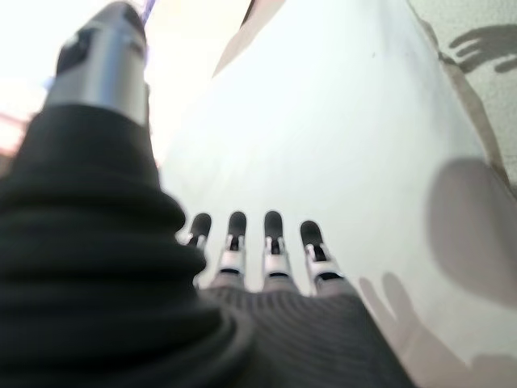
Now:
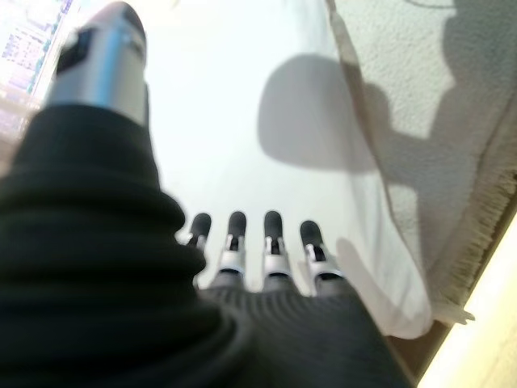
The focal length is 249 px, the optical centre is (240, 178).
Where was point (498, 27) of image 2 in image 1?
out of view
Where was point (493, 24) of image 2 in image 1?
out of view
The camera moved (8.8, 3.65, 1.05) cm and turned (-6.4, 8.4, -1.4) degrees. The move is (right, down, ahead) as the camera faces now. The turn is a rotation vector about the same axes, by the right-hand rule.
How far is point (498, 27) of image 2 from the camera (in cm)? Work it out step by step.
In image 1: out of view, so can't triangulate
Depth by eye ≈ 29.6 cm
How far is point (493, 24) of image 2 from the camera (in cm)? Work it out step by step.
In image 1: out of view, so can't triangulate
Depth by eye ≈ 29.6 cm
